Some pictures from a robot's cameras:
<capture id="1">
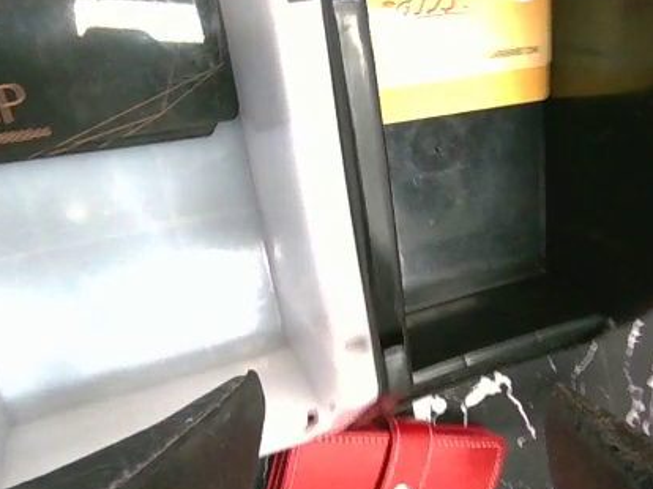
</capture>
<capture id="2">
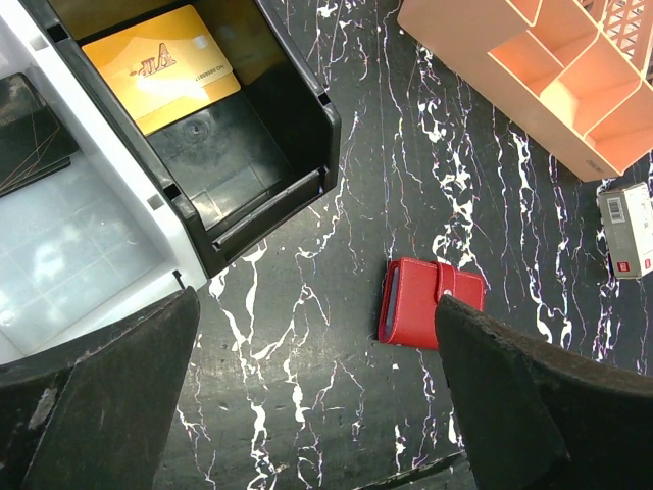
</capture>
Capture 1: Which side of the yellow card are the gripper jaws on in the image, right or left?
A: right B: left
B
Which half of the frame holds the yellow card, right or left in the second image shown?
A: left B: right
A
